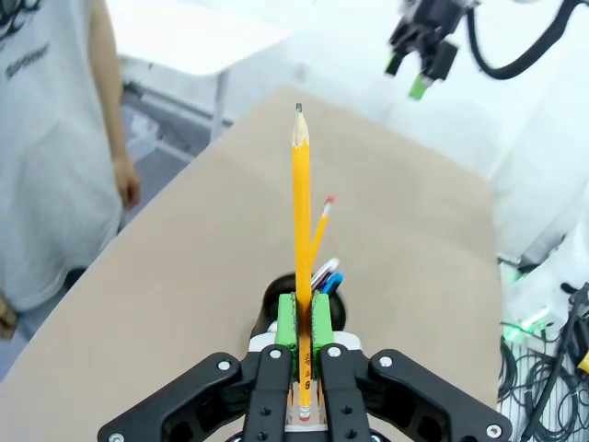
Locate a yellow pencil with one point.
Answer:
(301, 212)

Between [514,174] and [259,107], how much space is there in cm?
152.6

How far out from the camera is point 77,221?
0.443 metres

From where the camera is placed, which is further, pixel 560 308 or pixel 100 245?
pixel 560 308

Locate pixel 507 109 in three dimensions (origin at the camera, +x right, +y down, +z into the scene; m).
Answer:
(1.061, -0.580, 1.351)

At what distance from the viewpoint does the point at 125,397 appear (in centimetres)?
28.8

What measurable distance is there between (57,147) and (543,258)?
95.04 inches

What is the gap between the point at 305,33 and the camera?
4.945 ft

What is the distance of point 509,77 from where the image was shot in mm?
349

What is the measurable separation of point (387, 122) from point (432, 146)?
272 mm

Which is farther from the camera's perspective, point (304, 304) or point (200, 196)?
point (200, 196)

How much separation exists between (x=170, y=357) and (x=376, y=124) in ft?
2.264

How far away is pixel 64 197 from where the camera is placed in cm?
40.8

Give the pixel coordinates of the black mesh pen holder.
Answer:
(339, 314)

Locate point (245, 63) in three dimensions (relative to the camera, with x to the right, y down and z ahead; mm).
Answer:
(-277, -922, 1726)

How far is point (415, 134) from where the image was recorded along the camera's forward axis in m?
1.641

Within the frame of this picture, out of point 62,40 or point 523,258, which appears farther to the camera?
point 523,258

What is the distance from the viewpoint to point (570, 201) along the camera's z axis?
1.459 meters

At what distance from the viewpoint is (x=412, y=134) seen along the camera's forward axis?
1.644m
